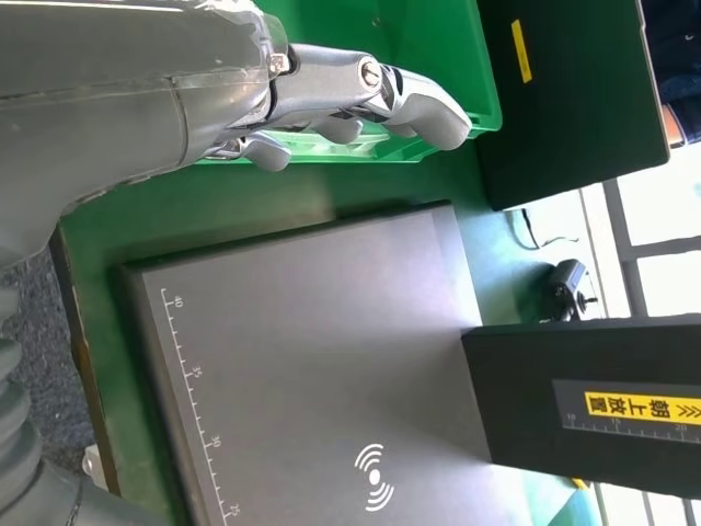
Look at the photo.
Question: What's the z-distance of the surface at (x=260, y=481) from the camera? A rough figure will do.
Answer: Relative to the camera, the surface at (x=260, y=481) sits at a depth of 294 millimeters.

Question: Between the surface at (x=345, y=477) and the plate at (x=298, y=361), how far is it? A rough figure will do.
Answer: The actual distance between the plate at (x=298, y=361) and the surface at (x=345, y=477) is close to 92 millimeters.

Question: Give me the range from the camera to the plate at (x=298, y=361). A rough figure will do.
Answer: From the lens, the plate at (x=298, y=361) is about 329 millimeters away.

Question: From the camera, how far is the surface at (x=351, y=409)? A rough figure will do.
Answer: Measured from the camera, the surface at (x=351, y=409) is 354 millimeters away.

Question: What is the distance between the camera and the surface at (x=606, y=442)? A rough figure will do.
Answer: Along the camera's viewing axis, the surface at (x=606, y=442) is 380 millimeters out.

